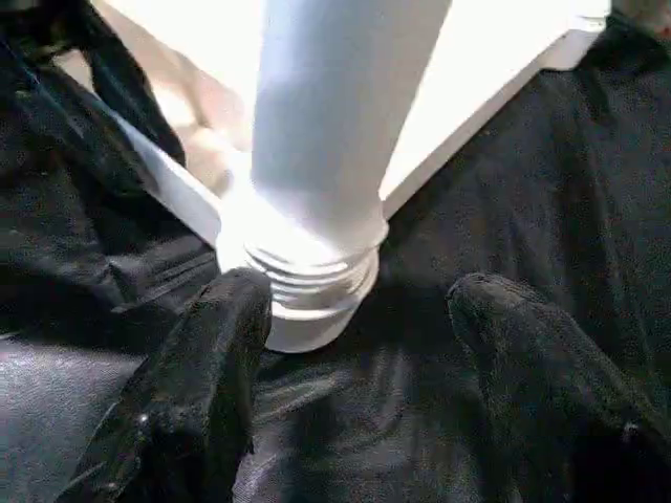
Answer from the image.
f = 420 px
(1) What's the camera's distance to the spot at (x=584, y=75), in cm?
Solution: ~33.6 centimetres
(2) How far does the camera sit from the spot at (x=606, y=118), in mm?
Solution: ~303 millimetres
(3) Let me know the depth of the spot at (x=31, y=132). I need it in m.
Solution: ~0.196 metres
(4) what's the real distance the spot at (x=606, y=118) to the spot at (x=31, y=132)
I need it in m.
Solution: ~0.363 metres
